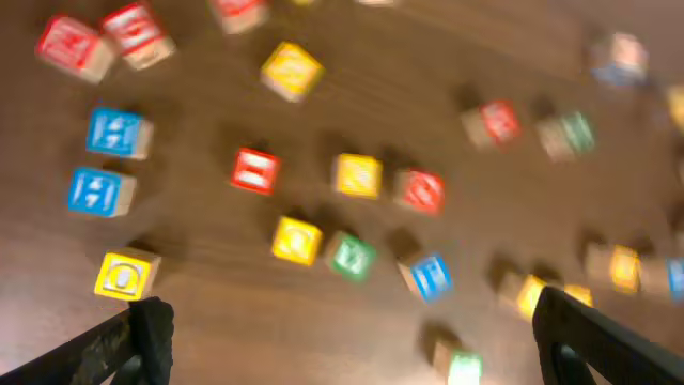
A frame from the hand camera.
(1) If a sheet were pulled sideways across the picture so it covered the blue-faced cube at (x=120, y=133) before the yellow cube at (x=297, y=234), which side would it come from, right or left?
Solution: left
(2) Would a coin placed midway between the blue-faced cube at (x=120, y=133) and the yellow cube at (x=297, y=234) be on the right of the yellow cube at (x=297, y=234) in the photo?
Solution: no
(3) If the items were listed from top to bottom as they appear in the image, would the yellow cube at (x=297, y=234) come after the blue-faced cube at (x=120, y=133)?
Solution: yes
